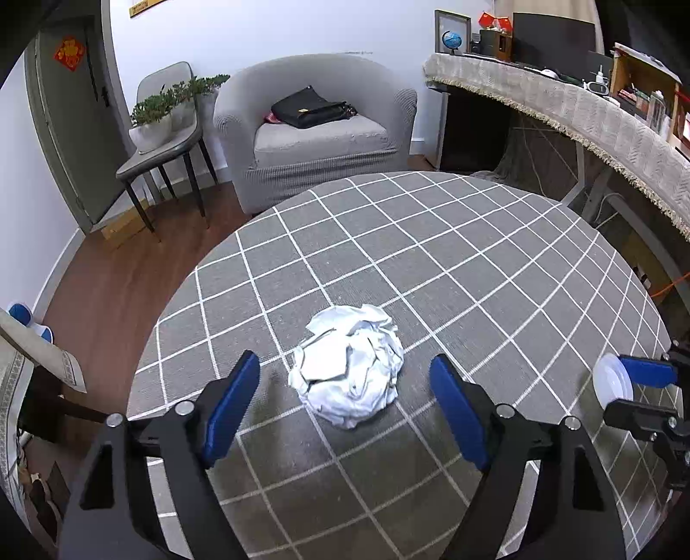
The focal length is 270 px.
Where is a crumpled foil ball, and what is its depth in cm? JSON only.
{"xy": [349, 371], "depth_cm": 10.0}
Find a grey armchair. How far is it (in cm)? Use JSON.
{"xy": [315, 129], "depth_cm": 85.9}
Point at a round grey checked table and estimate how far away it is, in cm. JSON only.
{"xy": [431, 241], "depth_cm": 19.7}
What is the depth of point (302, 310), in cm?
16.2
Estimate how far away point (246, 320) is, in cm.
15.9
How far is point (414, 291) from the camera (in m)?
0.167
